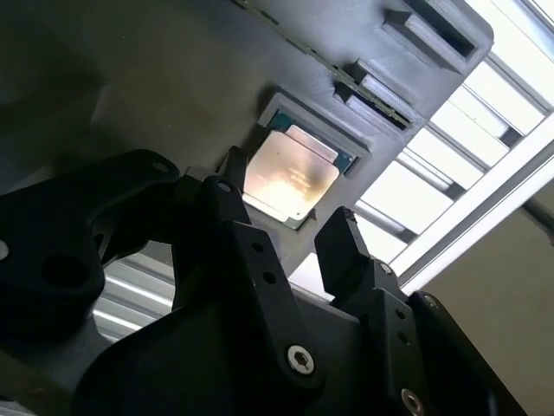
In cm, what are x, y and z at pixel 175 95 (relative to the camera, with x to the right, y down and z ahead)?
(-4.9, -5.4, 16.6)

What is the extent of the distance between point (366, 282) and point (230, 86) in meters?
0.11

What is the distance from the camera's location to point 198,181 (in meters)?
0.12

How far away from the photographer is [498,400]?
0.08 metres

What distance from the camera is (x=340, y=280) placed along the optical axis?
12.9 cm

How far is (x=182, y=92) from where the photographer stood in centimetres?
16.5

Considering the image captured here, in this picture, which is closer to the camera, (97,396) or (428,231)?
(97,396)

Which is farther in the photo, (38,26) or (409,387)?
(38,26)

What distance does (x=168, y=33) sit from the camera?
0.15 meters

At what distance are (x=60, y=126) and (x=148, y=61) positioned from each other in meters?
0.05

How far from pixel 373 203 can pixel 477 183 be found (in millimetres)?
62

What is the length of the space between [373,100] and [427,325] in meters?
0.09

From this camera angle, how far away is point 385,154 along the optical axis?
18.3 centimetres

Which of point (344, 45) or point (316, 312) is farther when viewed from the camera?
point (344, 45)

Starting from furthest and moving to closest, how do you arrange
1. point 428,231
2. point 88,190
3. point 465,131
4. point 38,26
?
point 428,231 → point 465,131 → point 38,26 → point 88,190

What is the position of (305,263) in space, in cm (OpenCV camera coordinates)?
(2.0, 3.8, 23.2)

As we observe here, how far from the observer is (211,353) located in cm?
6.5

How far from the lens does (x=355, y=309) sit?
103mm

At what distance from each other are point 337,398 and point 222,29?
0.15 metres

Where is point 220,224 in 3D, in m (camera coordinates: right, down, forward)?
(-0.015, 0.005, 0.092)

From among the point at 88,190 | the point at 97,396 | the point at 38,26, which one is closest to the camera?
the point at 97,396

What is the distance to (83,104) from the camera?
0.15m
